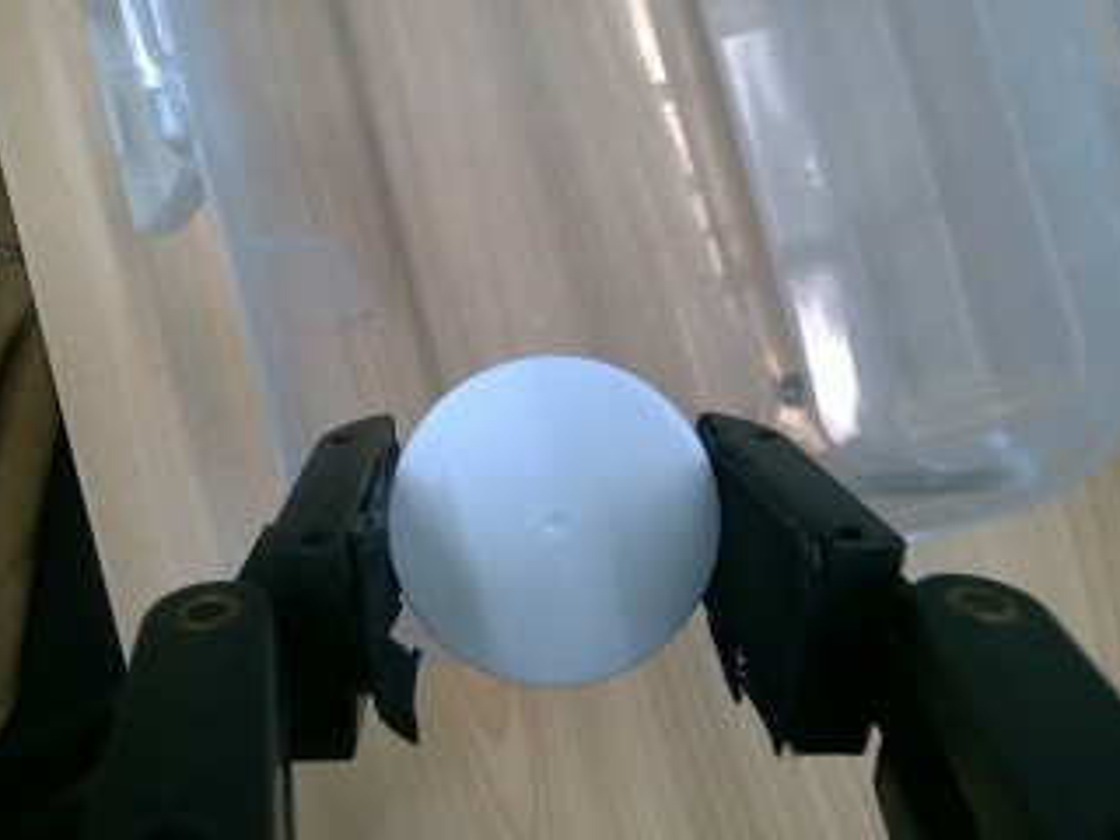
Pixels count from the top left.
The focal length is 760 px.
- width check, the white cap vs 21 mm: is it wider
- yep
